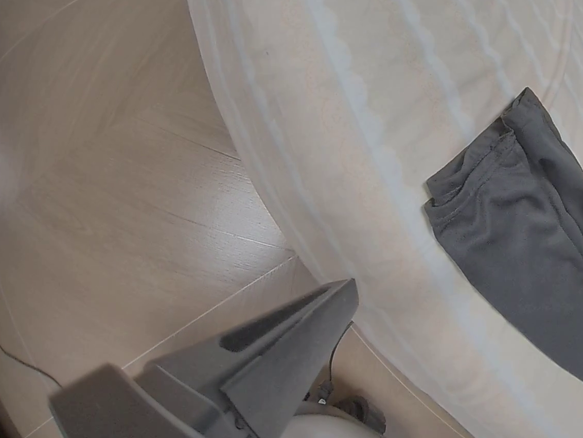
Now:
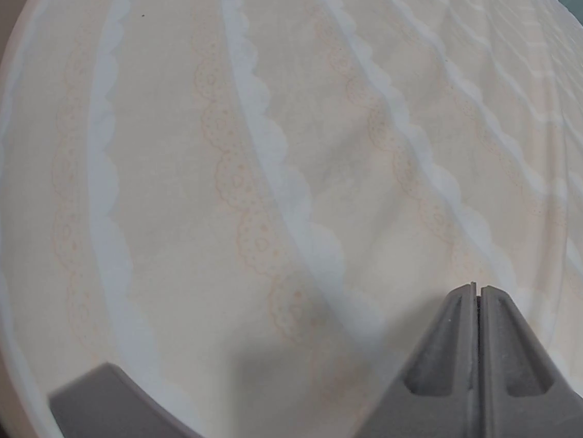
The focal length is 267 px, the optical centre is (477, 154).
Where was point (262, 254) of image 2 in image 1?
[464, 26]
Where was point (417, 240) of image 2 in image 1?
[509, 42]
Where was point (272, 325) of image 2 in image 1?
[469, 47]
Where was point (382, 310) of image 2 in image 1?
[499, 57]
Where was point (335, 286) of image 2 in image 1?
[486, 44]
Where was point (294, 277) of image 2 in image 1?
[474, 36]
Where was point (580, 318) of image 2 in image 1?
[569, 107]
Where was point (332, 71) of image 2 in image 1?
out of view
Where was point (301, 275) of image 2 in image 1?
[476, 36]
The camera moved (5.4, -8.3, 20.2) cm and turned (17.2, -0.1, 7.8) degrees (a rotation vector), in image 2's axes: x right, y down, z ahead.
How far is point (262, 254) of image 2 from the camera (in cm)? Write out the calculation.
Match in image 1: (464, 26)
Lens distortion: too large to triangulate
Depth ~ 7.9 cm
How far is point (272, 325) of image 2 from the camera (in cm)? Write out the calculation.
Match in image 1: (469, 47)
Lens distortion: too large to triangulate
Depth ~ 6.8 cm
